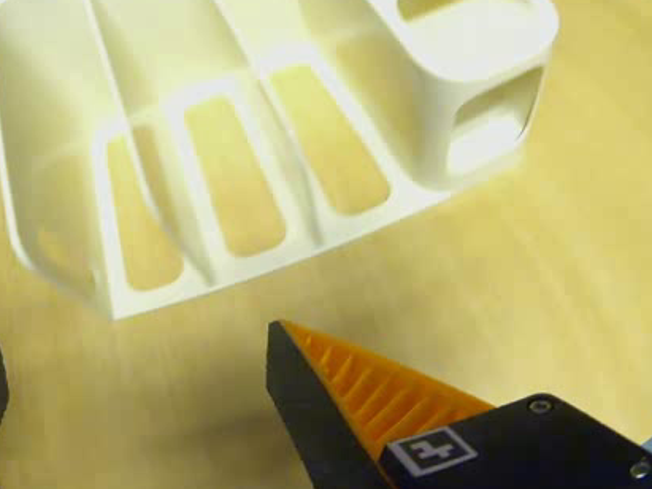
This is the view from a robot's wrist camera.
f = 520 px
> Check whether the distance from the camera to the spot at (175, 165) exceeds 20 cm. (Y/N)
Y
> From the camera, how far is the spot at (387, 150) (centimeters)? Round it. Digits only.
38
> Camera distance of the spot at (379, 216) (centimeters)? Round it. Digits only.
36
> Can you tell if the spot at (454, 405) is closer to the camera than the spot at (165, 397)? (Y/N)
Y
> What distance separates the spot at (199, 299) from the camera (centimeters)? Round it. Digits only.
35
